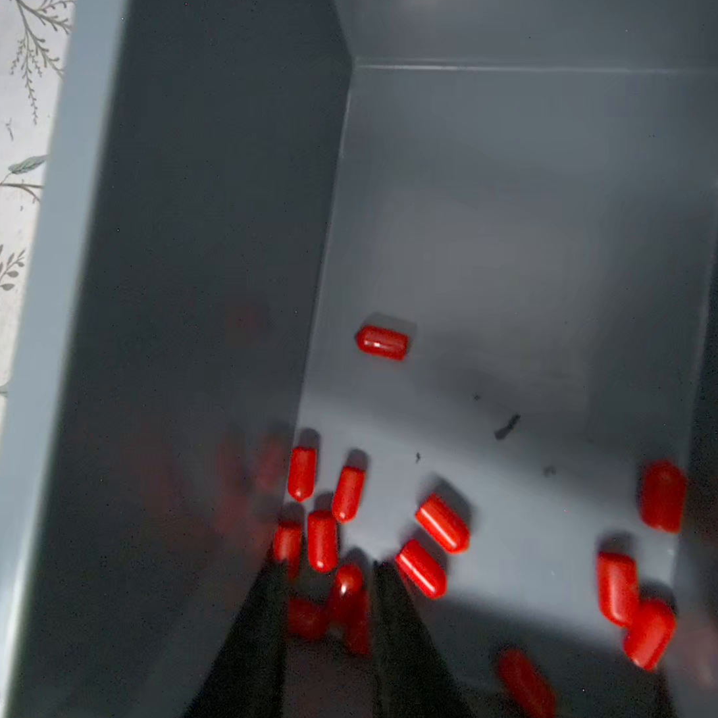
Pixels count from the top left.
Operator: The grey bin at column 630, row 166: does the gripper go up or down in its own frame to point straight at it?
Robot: up
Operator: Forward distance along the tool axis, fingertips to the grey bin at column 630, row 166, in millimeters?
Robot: 94 mm
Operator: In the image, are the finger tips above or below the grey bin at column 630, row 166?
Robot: below
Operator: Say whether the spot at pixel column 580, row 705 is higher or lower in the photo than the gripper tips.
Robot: lower
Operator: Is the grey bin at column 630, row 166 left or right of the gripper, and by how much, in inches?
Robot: 3.9 in right
